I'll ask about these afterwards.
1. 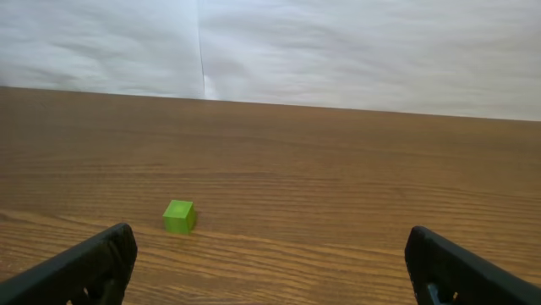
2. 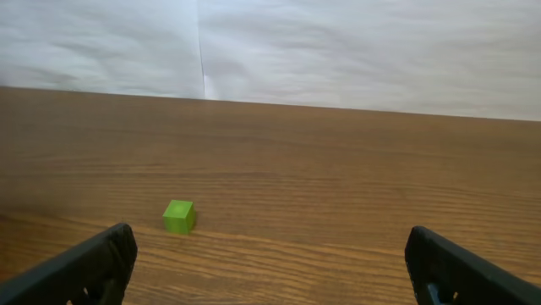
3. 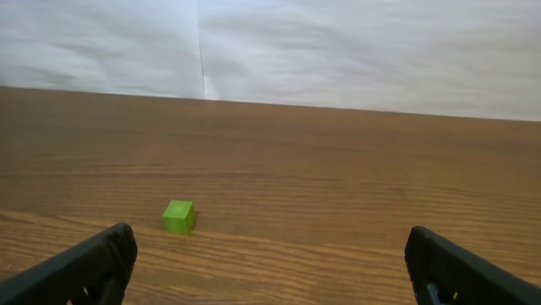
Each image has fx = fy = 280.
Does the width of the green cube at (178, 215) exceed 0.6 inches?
Yes.

